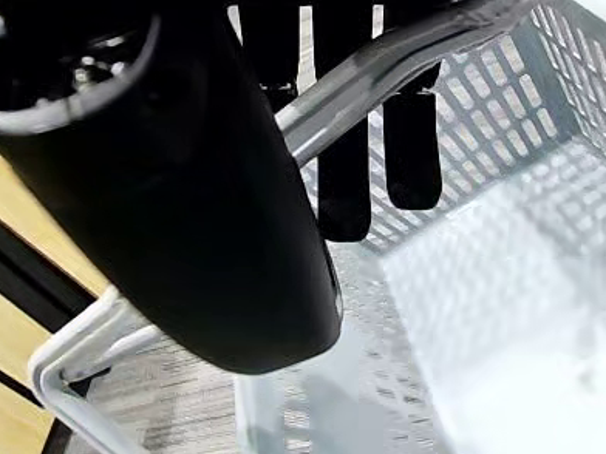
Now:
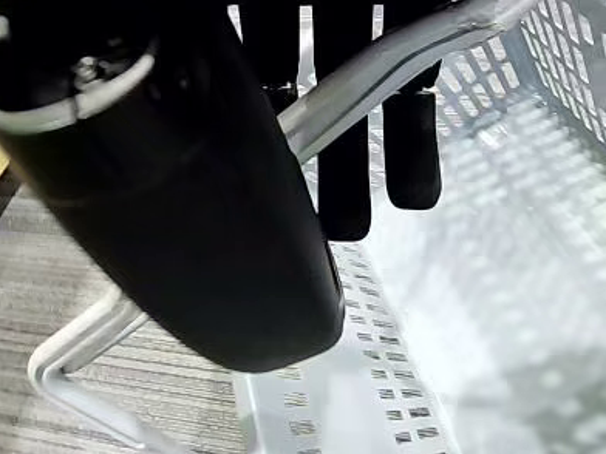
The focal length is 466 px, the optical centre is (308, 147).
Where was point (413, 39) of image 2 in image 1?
moved
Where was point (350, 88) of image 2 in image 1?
moved
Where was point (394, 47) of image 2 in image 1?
moved
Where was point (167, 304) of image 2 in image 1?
on the gripper
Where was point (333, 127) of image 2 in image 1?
moved
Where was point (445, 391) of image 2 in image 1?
out of view
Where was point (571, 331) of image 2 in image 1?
out of view
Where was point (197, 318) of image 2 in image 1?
on the gripper
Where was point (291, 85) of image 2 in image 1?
on the gripper
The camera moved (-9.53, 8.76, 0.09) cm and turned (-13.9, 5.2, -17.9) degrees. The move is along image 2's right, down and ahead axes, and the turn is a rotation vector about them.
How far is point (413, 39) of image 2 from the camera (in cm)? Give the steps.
In image 1: it moved, so can't triangulate
Estimated depth ≈ 9.2 cm
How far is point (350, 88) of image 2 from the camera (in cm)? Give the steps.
In image 1: it moved, so can't triangulate
Estimated depth ≈ 9.3 cm
